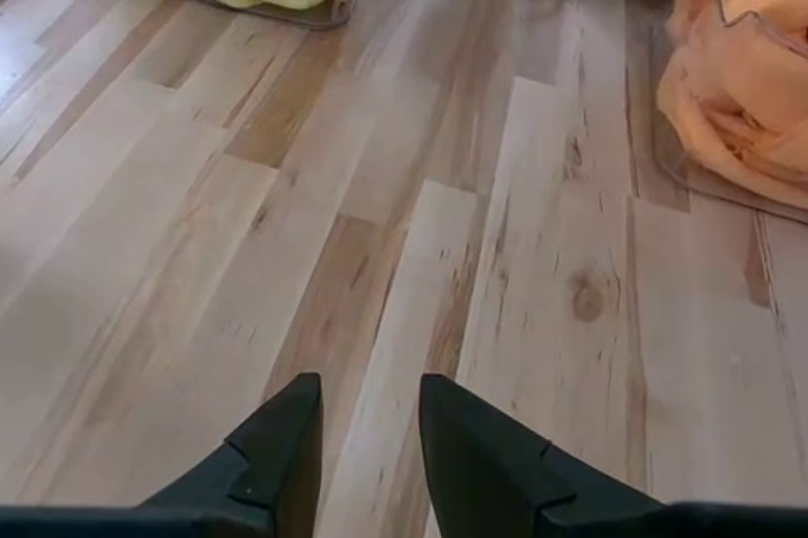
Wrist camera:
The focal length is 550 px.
The TCP must translate sideways to align with the orange microfiber towel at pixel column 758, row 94, by 25.6 cm to the right.
Only counting the approach direction, the orange microfiber towel is forward of the fingertip plane by 26.3 cm.
